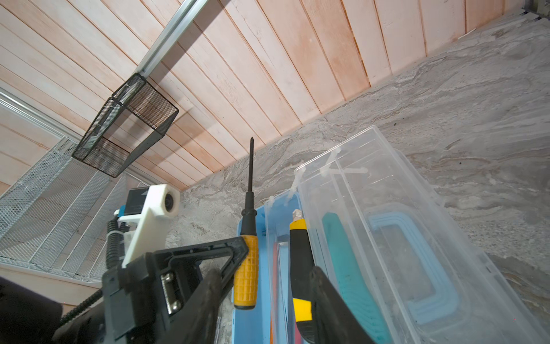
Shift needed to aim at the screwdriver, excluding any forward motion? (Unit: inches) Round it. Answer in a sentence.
Relative to where the gripper currently aims, the screwdriver lies 0 inches left and 3 inches down.
